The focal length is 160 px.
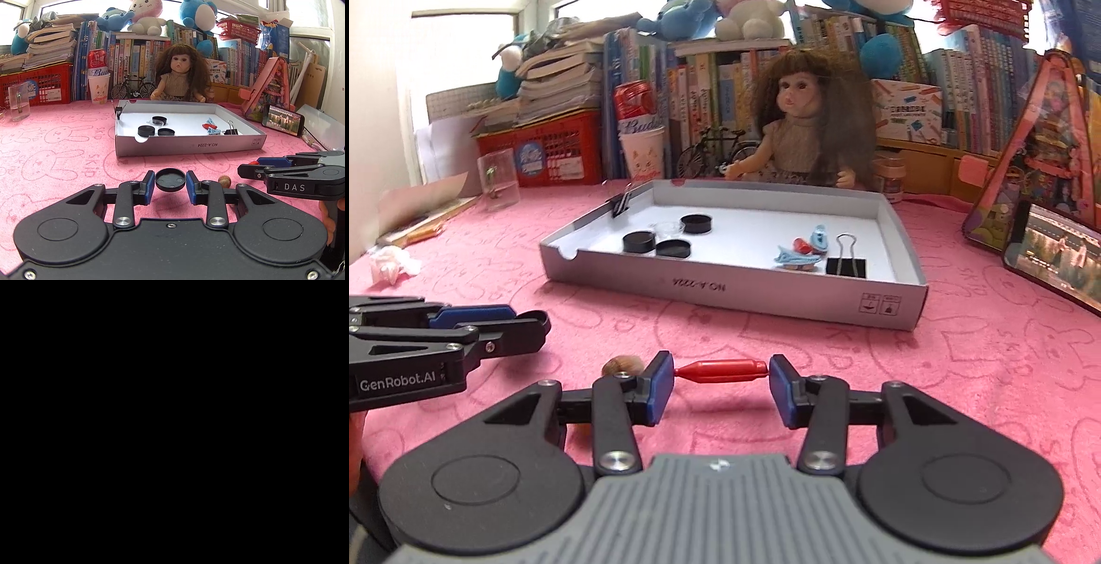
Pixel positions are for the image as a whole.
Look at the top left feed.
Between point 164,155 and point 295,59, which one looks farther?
point 295,59

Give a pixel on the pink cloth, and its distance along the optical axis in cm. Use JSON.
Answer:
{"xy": [53, 155], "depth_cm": 20.6}

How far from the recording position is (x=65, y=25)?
35.7 centimetres

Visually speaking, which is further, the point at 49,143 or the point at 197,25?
the point at 197,25

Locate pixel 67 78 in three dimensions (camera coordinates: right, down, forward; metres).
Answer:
(-0.358, -0.197, 0.448)

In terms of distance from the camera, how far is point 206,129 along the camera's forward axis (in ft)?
1.24

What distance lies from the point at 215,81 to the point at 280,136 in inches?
13.83

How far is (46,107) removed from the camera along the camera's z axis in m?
0.43

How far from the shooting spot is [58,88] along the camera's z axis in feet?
1.47

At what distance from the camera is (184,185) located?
0.16 m

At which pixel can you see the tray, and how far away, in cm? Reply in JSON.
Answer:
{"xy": [190, 148], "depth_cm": 25.7}

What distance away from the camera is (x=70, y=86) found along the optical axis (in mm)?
473

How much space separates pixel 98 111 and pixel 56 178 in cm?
29.4

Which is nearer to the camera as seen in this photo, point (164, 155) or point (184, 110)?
point (164, 155)

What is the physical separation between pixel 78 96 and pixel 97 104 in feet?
0.36

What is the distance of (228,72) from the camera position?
2.017ft

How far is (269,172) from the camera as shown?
0.489ft

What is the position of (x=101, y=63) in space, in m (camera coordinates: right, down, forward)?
(-0.217, -0.222, 0.424)

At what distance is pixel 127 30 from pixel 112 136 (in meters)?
0.53
